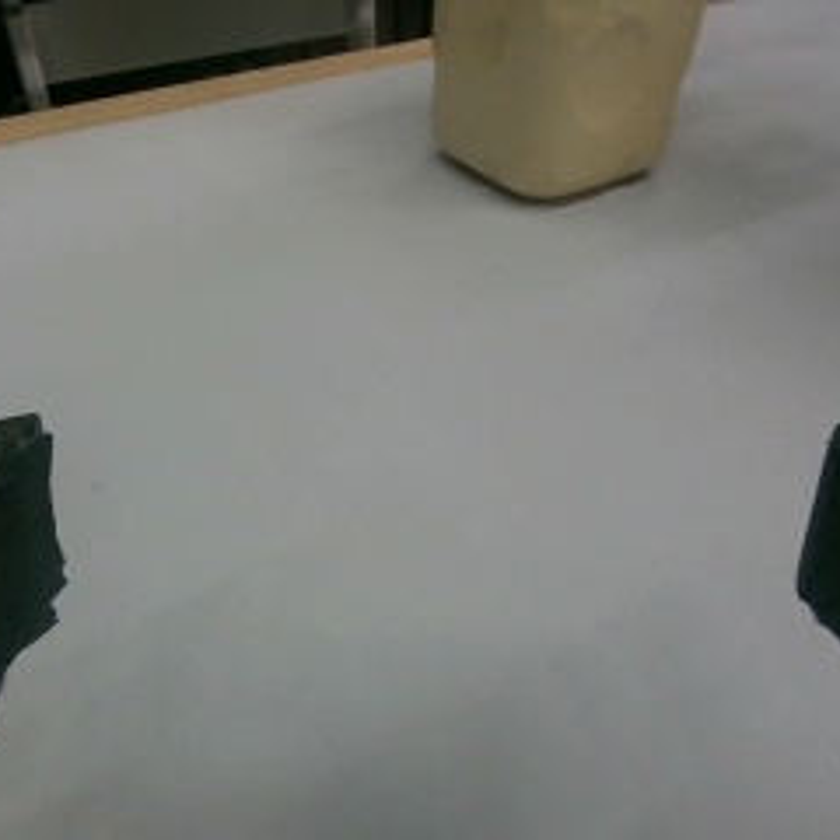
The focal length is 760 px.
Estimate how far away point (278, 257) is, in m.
0.281
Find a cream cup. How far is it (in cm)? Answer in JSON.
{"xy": [561, 85], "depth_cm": 27.2}
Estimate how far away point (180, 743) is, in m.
0.146
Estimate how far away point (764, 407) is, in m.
0.217
